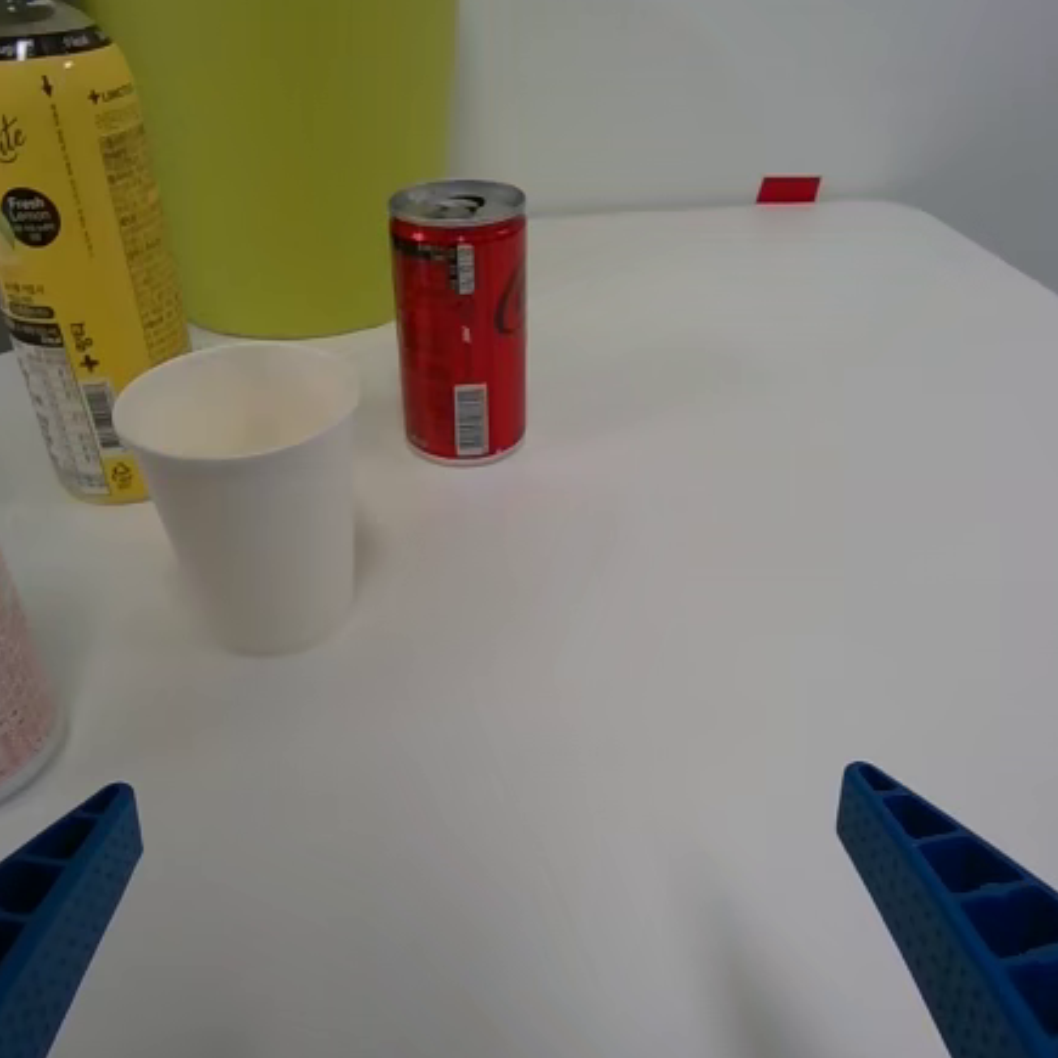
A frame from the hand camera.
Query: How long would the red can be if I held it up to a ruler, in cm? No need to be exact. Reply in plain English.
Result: The physical length of the red can comes to roughly 11cm.
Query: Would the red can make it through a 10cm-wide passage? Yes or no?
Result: yes
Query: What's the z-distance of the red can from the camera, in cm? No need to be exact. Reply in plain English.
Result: The range from the camera to the red can is 36cm.
